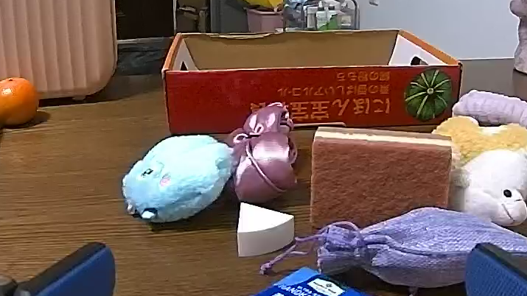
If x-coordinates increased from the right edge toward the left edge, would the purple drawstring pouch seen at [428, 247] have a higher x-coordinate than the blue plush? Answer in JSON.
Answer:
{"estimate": "no"}
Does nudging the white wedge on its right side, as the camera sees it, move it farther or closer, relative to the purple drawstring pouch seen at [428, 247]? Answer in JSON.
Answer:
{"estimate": "farther"}
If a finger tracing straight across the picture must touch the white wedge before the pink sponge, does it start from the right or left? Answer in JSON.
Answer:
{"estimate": "left"}
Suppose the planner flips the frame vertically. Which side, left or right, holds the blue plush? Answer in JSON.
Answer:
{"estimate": "left"}
